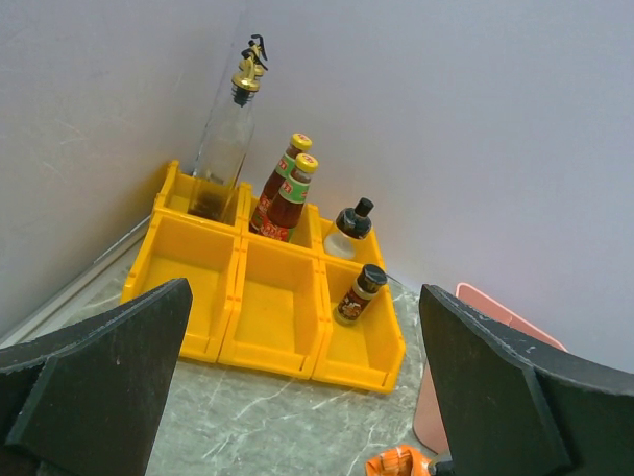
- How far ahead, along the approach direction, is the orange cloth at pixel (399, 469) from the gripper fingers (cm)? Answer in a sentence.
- Along where the gripper points, the separation between its tips and the orange cloth is 1.6 centimetres.
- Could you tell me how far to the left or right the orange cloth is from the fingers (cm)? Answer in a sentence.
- Seen from the wrist camera, the orange cloth is offset from the fingertips by 9.7 centimetres to the right.
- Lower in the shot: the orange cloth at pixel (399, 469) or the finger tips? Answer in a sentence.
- In the shot, the orange cloth at pixel (399, 469) appears lower than the finger tips.
